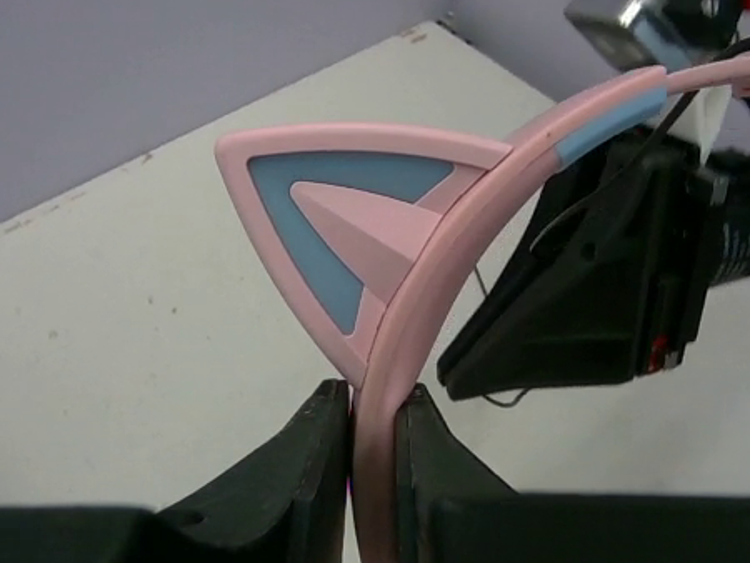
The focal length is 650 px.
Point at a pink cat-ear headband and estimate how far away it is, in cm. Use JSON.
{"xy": [369, 219], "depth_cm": 12.1}
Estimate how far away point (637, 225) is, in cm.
24.0
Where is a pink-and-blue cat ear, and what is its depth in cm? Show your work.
Position in the image: (339, 202)
Edges: (230, 135), (418, 256)
Size in pixels = √((418 - 230)² + (256 - 135)²) = 224 px
True size ≈ 4.1 cm
Distance from the camera = focal length × true size / size in pixels = 650 × 4.1 / 224 = 11.9 cm
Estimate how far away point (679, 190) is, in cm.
23.6
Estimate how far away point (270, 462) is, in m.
0.095
